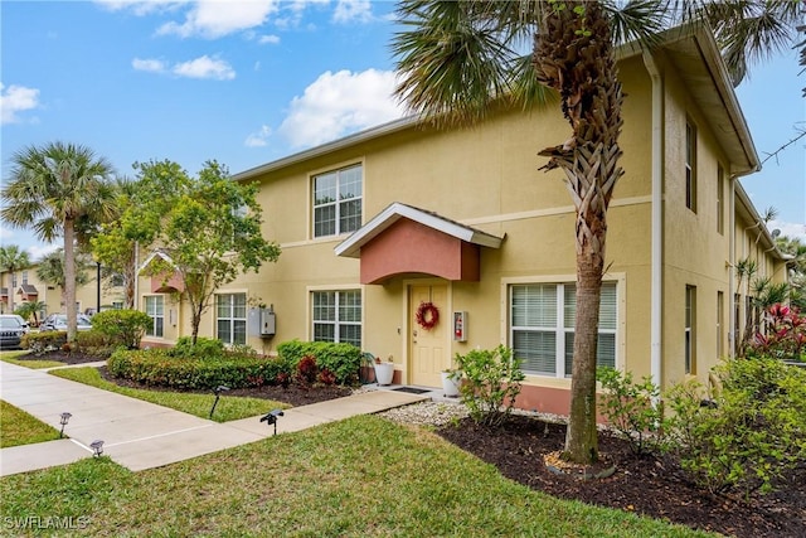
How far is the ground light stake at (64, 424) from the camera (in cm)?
667.2
